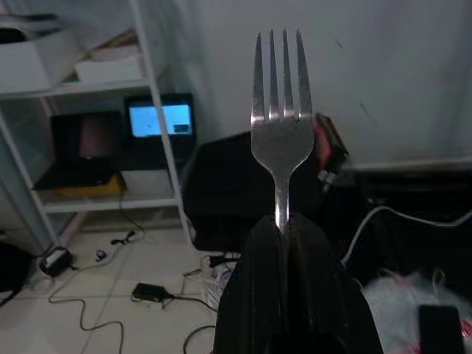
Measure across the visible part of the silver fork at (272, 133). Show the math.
True size: about 2.1 cm
Edges: (251, 133), (313, 133)
Apparent size = 313 - 251 = 62 px
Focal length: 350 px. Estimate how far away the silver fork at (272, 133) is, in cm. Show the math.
Distance = focal length * true size / apparent size = 350 * 2.1 / 62 = 11.9 cm
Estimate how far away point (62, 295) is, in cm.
116.6
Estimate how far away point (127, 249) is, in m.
1.316
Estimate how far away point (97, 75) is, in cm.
101.6
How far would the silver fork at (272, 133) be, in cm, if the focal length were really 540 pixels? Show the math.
Distance = focal length * true size / apparent size = 540 * 2.1 / 62 = 18.3 cm
